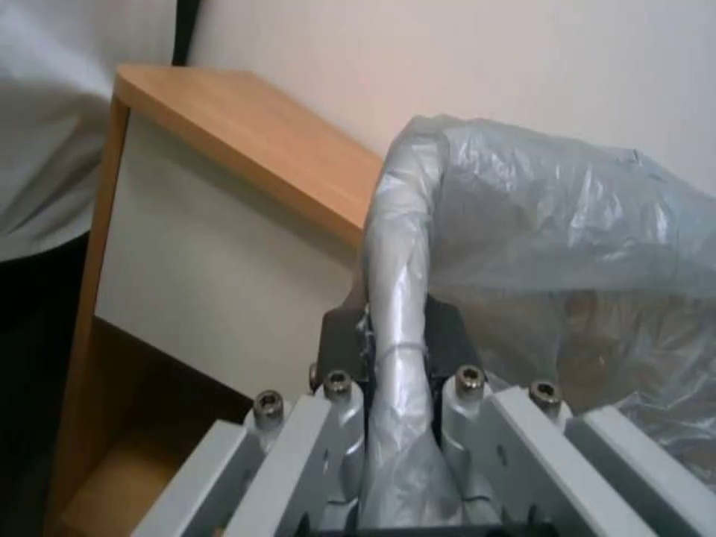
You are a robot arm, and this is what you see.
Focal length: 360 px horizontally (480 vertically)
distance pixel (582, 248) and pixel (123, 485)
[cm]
Around 53 centimetres.

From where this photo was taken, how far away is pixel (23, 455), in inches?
Around 18 inches.

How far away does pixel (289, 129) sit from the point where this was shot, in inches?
Around 16 inches.

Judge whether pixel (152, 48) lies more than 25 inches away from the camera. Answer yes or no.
No.

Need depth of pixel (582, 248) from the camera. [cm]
Around 17 centimetres.

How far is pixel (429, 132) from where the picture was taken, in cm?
Around 15 centimetres.

